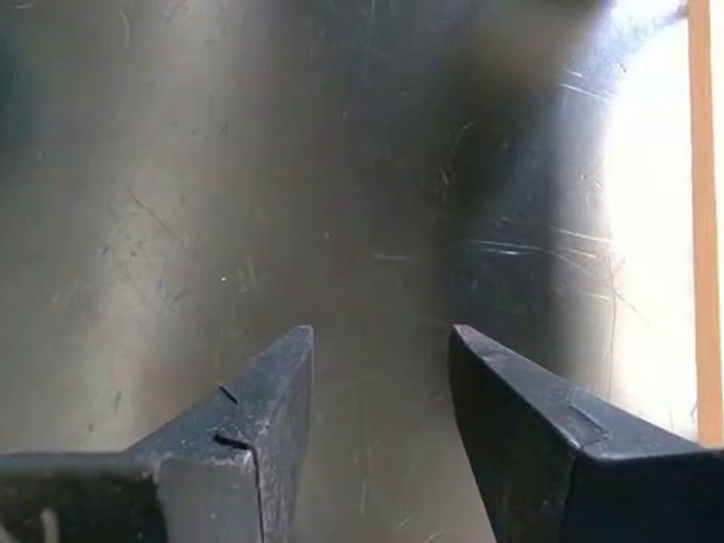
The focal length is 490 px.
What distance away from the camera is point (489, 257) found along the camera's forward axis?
0.349 metres

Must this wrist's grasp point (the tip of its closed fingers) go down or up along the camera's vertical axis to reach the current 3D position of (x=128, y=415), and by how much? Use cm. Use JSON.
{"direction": "down", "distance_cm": 6.2}

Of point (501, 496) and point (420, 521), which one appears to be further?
point (420, 521)

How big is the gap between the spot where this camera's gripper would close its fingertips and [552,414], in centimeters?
4.5

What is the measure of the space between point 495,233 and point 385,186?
87 mm

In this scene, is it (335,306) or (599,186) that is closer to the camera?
(335,306)

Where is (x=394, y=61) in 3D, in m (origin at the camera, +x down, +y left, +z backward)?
(-0.148, -0.023, -0.344)

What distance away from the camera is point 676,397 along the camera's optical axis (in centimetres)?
38.5

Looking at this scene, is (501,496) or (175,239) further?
(175,239)

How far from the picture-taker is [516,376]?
81mm

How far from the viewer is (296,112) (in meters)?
0.318

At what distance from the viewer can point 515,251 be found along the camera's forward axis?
13.99 inches

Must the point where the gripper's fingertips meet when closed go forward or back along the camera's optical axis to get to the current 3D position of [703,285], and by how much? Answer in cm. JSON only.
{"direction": "forward", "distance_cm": 11.2}

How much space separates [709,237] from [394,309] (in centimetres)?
17.3

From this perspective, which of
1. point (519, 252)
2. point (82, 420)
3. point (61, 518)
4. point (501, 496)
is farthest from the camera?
point (519, 252)

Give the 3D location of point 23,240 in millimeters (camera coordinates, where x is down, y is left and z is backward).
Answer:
(-17, 187, -262)

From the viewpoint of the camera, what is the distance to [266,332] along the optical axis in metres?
0.297

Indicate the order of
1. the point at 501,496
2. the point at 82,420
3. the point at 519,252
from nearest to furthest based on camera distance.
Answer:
the point at 501,496
the point at 82,420
the point at 519,252

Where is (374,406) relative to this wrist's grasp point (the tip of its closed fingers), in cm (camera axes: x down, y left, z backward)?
(6.7, -0.1, -20.3)

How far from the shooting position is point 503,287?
13.75 inches

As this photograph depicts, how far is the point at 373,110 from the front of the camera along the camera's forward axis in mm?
334

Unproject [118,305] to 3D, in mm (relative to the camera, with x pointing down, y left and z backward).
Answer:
(19, 138, -273)

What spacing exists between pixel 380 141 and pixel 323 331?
0.439ft

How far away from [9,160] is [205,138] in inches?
4.23

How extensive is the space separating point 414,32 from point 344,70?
6.3cm

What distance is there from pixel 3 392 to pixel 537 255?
344 mm

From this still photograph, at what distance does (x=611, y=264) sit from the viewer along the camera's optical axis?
380mm
